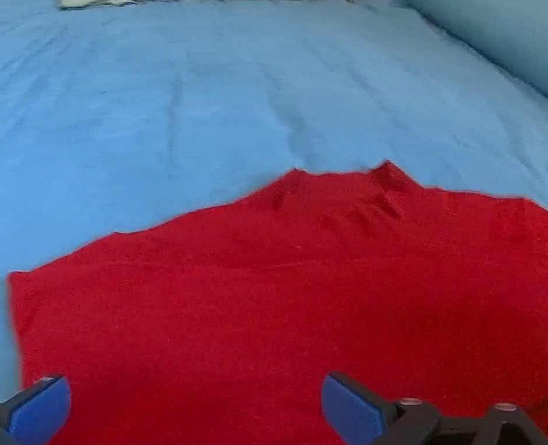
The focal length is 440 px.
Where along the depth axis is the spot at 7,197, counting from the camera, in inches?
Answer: 11.3in
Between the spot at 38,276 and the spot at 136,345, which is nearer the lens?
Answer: the spot at 136,345
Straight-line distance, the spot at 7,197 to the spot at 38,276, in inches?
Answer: 4.1in
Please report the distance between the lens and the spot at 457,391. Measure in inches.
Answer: 7.7in
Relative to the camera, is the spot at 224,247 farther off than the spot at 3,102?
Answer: no
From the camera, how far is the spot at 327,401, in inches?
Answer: 5.1in
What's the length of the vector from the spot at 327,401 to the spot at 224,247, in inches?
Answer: 5.7in
